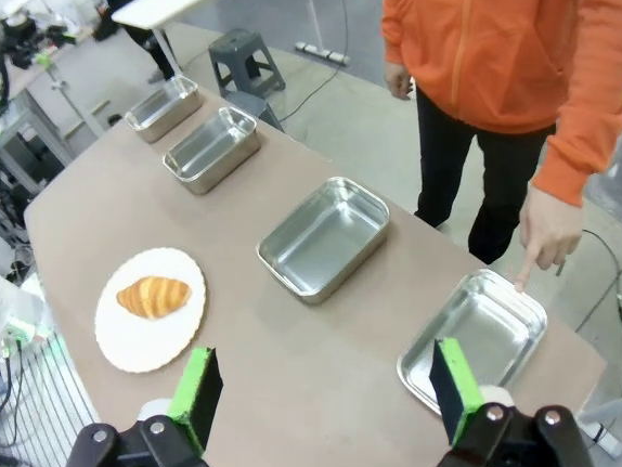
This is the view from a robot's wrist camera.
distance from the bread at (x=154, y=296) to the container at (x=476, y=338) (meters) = 0.484
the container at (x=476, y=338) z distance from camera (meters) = 0.479
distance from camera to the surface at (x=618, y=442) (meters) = 0.885
